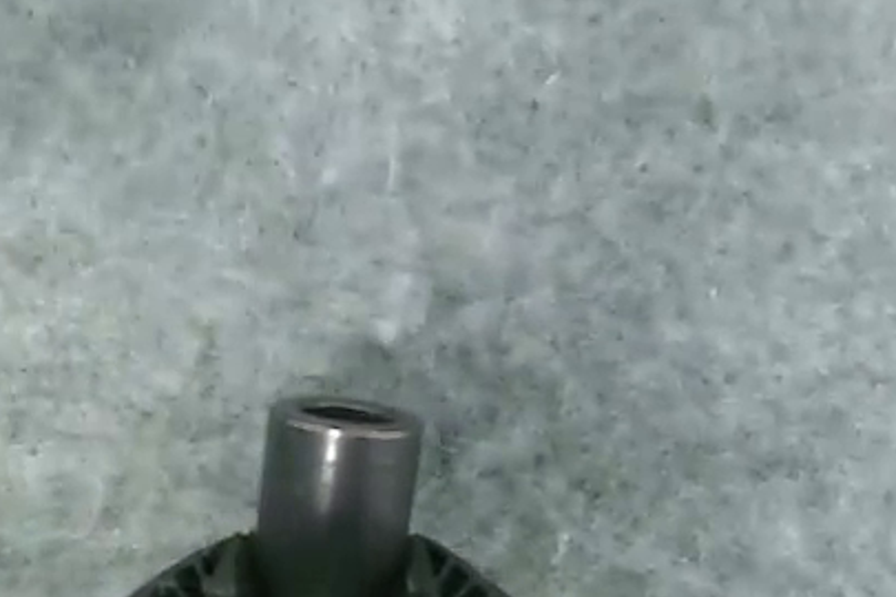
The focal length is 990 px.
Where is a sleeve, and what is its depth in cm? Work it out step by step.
Position in the image: (337, 507)
Edges: (256, 547), (403, 565)
Size in pixels = √((403 - 256)² + (565 - 547)²) = 148 px
Actual size ≈ 1.9 cm
Distance from the camera = focal length × actual size / size in pixels = 990 × 1.9 / 148 = 12.7 cm
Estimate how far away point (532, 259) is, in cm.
15.3
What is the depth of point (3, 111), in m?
0.148
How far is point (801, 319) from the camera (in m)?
0.156
